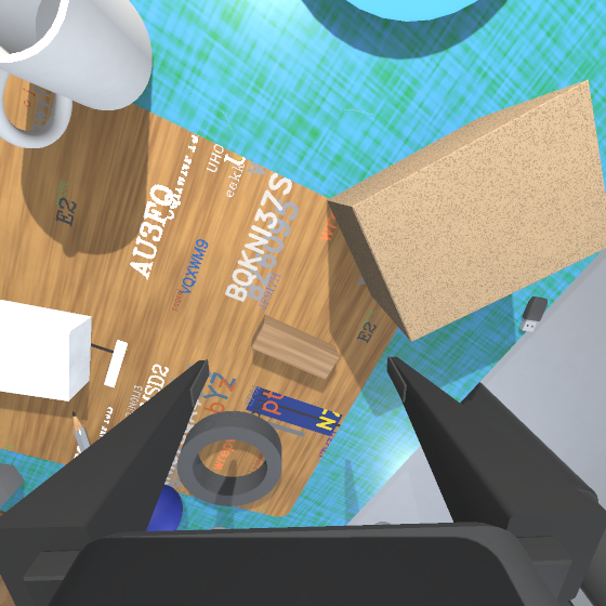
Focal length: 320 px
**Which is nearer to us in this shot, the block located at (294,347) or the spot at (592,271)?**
the block located at (294,347)

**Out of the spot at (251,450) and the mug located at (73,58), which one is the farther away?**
the spot at (251,450)

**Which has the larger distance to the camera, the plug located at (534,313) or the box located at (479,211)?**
the plug

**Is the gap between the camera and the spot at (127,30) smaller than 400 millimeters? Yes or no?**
yes

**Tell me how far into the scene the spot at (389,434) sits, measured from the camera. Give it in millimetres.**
~360 millimeters

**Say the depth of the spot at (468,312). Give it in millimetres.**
~203 millimeters

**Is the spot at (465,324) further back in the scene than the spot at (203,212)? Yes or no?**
yes

